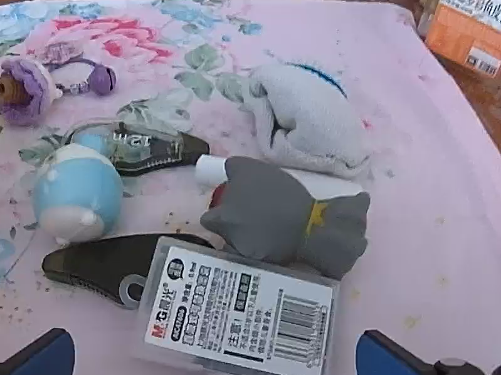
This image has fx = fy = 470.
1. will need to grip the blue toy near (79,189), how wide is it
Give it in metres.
That'd be about 0.044 m.
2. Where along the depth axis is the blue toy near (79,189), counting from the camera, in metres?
Looks like 0.206 m.
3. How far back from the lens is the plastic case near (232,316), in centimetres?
Around 19.5 cm.
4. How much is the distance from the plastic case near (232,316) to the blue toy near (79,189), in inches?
Approximately 3.5 in.
